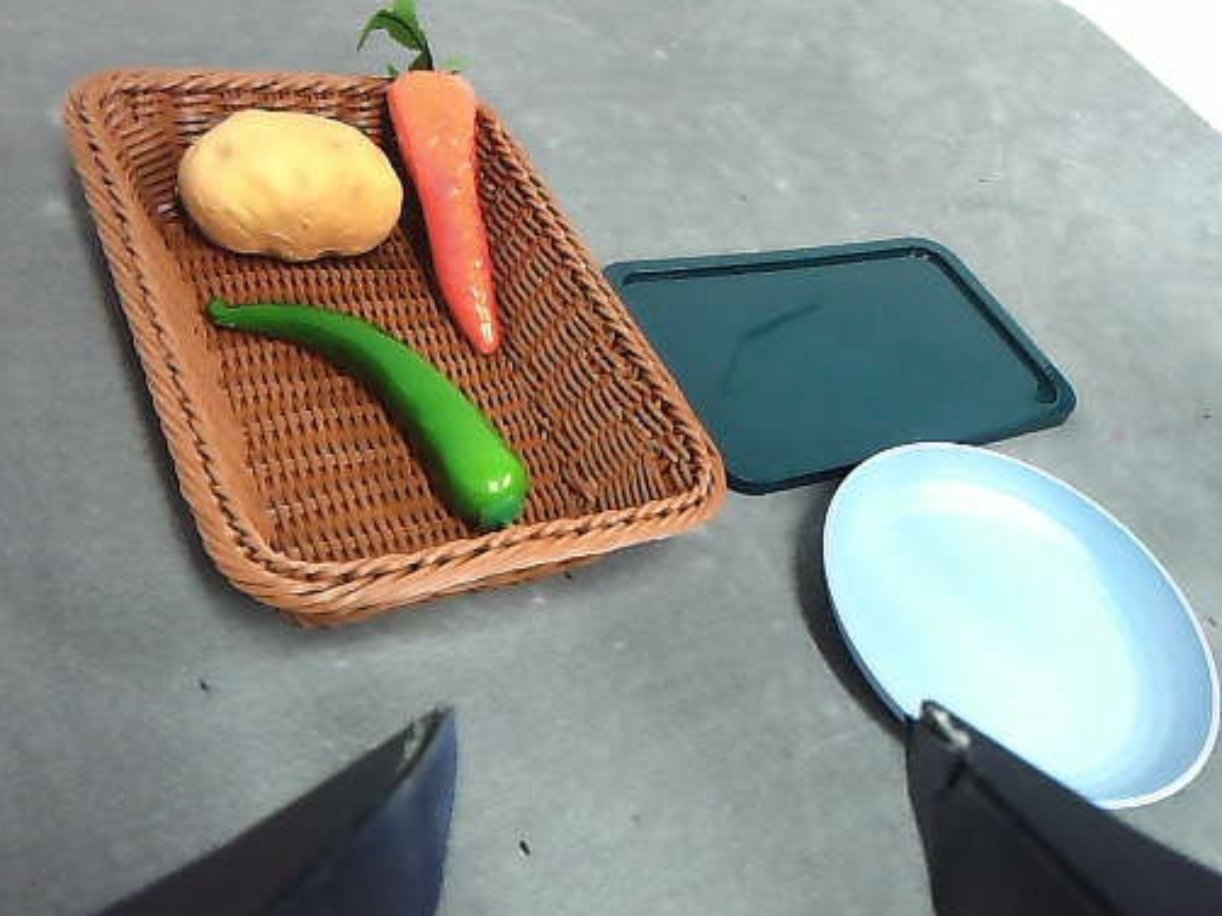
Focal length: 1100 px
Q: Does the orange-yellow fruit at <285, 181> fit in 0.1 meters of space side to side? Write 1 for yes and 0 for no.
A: 1
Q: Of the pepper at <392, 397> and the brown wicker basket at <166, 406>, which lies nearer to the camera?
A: brown wicker basket
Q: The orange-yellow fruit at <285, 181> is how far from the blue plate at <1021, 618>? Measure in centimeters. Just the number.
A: 38.8
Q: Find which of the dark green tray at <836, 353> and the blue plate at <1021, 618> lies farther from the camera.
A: dark green tray
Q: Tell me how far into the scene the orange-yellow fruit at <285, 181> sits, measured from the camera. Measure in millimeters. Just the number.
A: 466
